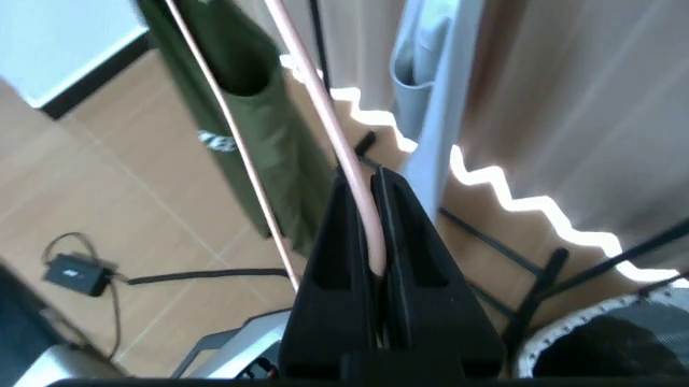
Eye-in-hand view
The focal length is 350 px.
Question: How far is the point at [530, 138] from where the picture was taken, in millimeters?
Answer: 924 mm from the camera.

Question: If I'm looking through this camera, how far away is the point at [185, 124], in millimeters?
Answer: Roughly 1434 mm from the viewpoint.

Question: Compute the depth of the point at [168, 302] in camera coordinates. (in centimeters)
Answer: About 116.8 cm.

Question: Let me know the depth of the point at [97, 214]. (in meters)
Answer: 1.342 m from the camera.

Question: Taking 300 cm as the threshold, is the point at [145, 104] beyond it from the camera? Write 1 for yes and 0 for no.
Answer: 0

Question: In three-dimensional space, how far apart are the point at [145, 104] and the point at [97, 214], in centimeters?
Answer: I get 50.0 cm.

